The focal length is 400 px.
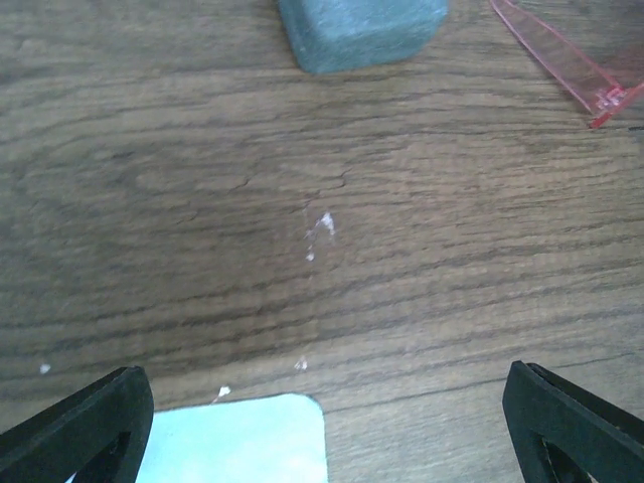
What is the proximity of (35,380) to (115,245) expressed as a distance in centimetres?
5.9

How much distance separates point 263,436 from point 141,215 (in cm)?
10.6

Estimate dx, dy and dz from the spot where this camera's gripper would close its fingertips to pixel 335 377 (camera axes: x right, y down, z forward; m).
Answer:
(0.004, 0.024, 0.078)

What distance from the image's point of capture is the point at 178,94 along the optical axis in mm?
177

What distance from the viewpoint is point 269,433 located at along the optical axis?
16.4cm

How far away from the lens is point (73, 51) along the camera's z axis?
0.170 m

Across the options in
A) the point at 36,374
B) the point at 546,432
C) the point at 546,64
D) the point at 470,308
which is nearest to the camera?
the point at 546,432

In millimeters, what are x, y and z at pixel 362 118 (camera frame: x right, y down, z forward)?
(18, -62, 194)

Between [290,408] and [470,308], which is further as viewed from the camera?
[470,308]

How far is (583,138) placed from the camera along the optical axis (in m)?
0.219

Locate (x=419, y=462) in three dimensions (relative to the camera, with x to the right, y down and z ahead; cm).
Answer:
(4.2, 9.7, 17.5)

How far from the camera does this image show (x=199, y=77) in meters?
0.180

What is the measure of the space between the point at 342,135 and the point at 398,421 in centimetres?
13.5

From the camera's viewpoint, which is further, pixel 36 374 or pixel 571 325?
pixel 571 325

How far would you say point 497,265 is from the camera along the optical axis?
0.197m

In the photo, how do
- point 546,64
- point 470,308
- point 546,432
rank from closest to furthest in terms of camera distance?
point 546,432
point 470,308
point 546,64

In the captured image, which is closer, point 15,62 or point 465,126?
point 15,62

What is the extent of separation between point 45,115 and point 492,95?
0.215m

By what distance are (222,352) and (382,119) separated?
133mm

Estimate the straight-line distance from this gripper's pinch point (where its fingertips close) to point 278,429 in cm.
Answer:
8.4

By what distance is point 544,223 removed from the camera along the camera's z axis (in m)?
0.206

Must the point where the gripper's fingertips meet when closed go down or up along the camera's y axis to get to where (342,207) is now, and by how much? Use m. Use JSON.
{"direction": "up", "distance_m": 0.052}

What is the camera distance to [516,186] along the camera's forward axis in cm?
20.6

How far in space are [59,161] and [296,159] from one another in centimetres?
10.0

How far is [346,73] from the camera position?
0.641 ft

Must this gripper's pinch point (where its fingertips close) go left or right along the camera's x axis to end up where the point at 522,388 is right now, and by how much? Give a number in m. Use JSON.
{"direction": "right", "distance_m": 0.043}

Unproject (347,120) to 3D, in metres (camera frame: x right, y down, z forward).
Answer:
(0.010, -0.061, 0.192)
